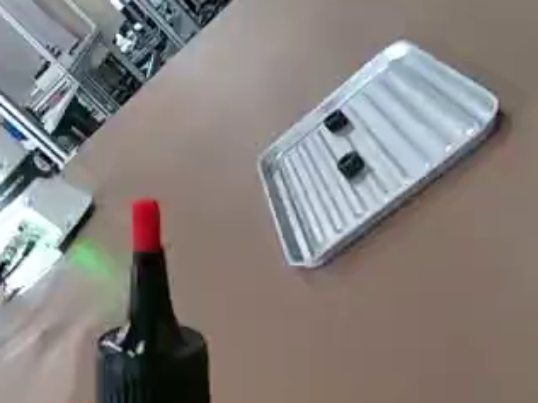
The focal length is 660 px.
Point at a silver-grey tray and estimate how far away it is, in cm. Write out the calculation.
Pixel: (417, 114)
Opposite edges: (274, 218), (461, 73)
Span in pixels = √((461 - 274)² + (218 - 73)²) = 237 px
Real span ≈ 20.0 cm
Distance = focal length × real span / span in pixels = 660 × 20.0 / 237 = 55.7 cm
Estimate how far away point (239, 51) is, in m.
1.221
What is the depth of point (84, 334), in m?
0.791
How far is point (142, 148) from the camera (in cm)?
125.2
